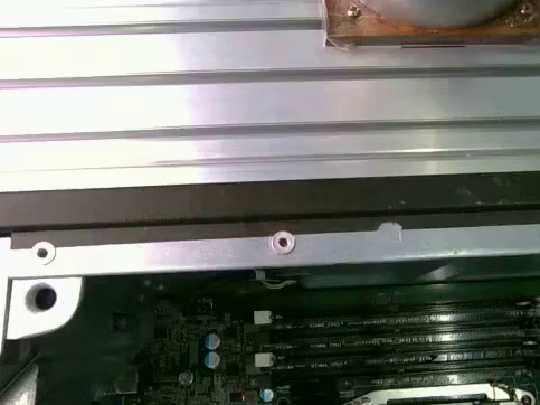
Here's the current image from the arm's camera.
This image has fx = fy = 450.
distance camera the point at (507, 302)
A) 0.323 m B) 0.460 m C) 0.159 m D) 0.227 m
D) 0.227 m

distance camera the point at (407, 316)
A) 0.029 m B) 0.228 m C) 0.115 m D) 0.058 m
B) 0.228 m

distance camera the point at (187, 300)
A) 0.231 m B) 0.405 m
A) 0.231 m

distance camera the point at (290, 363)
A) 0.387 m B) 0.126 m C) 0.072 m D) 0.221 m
D) 0.221 m

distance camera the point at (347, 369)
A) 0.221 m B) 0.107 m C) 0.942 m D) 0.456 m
A) 0.221 m

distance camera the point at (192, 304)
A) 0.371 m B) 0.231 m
B) 0.231 m

